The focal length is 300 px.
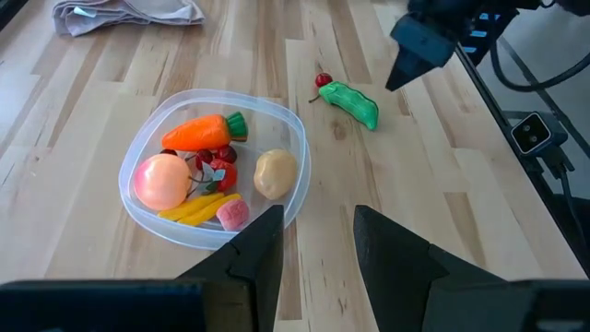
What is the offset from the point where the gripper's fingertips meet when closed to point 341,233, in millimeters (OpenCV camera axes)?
(37, 49, 207)

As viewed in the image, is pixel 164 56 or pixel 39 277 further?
pixel 164 56

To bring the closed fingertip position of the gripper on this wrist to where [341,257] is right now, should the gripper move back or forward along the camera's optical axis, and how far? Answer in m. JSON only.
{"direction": "forward", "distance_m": 0.192}

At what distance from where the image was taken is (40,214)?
28.6 centimetres

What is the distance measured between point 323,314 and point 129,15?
1.653ft

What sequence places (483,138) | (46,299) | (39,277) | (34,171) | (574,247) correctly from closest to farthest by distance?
(46,299)
(39,277)
(34,171)
(574,247)
(483,138)

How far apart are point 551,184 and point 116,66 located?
60.7 centimetres

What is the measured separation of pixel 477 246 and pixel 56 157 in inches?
18.64

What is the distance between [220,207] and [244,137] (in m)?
0.09

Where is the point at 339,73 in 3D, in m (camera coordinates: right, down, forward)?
(0.068, -0.153, 0.476)

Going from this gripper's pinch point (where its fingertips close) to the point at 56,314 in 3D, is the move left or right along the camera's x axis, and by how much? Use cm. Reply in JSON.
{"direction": "left", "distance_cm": 3.9}

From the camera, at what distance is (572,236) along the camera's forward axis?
1.147ft

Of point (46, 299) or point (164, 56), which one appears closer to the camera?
point (46, 299)

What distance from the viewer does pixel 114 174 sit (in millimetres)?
321

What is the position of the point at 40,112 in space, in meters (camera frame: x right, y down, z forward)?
(-0.309, -0.067, 0.354)

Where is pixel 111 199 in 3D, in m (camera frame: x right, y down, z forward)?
(-0.191, 0.031, 0.304)

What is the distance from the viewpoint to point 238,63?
45.8cm

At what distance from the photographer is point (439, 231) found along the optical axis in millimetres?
333

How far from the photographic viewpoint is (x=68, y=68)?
0.40 m

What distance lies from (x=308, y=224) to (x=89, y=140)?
0.879 ft

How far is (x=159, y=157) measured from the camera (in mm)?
286

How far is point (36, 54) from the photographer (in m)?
0.41

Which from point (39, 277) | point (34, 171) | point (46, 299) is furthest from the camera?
point (34, 171)

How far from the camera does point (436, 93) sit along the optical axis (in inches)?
18.78

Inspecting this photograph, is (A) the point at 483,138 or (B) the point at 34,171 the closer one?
(B) the point at 34,171

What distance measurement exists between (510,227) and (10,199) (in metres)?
0.54

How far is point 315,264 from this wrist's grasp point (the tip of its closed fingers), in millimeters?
199
